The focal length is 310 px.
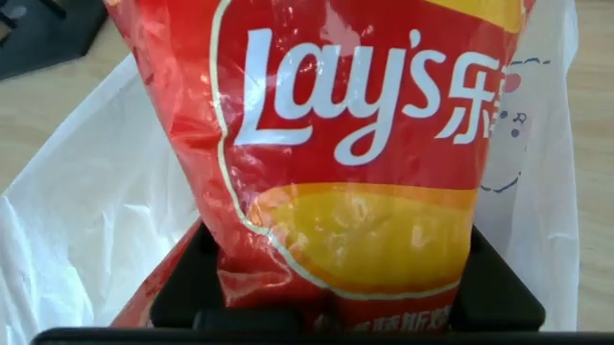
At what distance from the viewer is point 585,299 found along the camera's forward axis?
0.170m

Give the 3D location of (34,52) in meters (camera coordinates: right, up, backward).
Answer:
(-0.447, 0.202, -0.509)

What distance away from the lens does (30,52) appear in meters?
0.514

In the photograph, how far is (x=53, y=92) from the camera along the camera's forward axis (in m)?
0.459

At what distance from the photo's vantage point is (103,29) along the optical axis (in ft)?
1.633

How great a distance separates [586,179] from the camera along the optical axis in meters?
0.192

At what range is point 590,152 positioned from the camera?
0.647 feet

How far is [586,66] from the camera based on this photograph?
0.718 feet

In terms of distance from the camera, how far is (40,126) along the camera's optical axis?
0.429 m

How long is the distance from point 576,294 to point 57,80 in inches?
25.17

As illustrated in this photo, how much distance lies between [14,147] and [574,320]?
60.7 centimetres

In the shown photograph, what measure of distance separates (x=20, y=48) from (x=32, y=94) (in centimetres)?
12.5

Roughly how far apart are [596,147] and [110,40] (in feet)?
1.923

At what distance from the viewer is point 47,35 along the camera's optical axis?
516mm

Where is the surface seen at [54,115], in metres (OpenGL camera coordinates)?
(-0.350, 0.083, -0.431)

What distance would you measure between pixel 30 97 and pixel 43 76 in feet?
0.137

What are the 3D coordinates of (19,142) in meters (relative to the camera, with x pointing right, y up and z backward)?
(-0.393, 0.046, -0.425)
